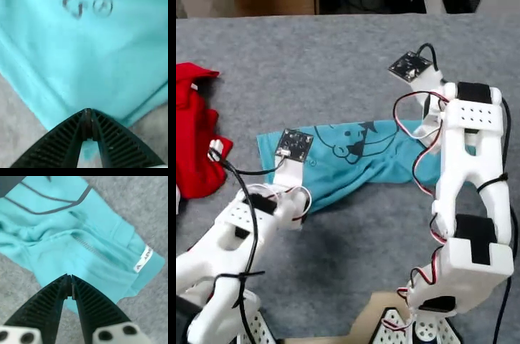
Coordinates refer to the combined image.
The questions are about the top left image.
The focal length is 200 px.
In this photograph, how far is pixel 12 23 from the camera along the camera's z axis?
0.133m

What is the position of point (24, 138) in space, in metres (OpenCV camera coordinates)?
(-0.040, 0.037, 0.140)

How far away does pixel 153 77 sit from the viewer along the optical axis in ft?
0.371

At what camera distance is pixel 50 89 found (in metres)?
0.130

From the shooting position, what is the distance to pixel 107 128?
10.7cm

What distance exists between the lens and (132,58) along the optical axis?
11.4 cm

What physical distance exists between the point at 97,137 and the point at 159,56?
57 mm

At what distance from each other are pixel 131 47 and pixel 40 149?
0.071 metres

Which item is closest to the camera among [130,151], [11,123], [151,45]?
[130,151]

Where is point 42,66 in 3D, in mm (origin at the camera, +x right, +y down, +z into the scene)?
(-27, -11, 130)

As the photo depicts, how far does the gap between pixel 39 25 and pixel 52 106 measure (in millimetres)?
51

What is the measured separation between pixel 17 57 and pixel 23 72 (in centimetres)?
1.1

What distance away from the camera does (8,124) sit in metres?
0.140

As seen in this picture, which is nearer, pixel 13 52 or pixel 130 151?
pixel 130 151

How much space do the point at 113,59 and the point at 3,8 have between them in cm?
7.8

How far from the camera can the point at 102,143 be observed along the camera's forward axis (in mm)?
96

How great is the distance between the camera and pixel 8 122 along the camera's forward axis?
0.459ft

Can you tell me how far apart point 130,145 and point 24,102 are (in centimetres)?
7.7

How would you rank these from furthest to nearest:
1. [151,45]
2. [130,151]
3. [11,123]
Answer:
[11,123] > [151,45] > [130,151]

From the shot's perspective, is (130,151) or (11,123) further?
(11,123)

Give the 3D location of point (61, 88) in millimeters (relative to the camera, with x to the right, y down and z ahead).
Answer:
(-14, 3, 128)

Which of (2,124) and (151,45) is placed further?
(2,124)

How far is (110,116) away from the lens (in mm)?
123
